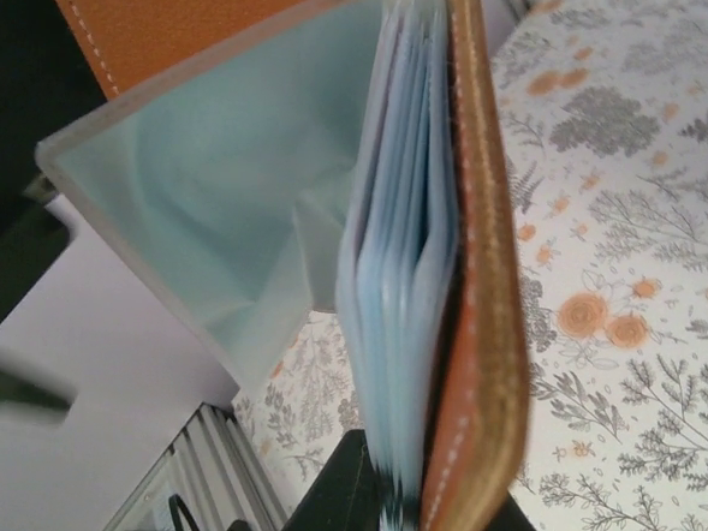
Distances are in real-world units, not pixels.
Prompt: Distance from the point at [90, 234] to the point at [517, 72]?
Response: 54.8cm

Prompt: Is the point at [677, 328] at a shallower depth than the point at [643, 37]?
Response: yes

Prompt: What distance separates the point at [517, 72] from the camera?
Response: 65.4cm

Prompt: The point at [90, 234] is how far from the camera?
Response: 59.5cm

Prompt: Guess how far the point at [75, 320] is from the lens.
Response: 62.0cm

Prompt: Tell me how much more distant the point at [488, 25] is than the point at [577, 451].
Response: 37.1cm

